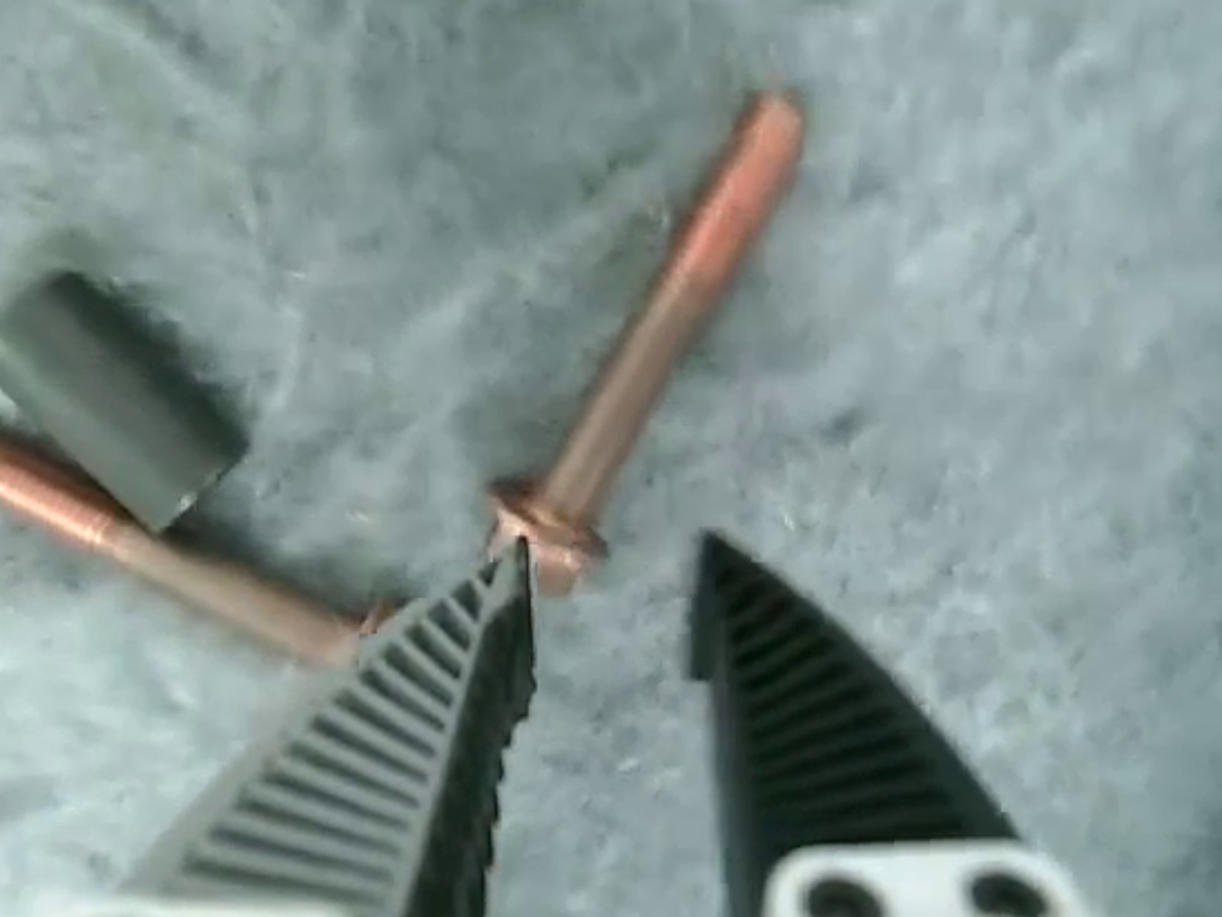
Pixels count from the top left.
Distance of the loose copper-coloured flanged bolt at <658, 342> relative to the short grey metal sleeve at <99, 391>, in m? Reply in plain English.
I get 0.077 m.

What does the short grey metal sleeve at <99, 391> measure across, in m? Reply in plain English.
My estimate is 0.021 m.

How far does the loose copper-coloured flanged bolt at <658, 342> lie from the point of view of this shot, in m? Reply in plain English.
0.138 m, roughly.

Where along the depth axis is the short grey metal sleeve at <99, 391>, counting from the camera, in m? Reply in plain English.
0.139 m, roughly.

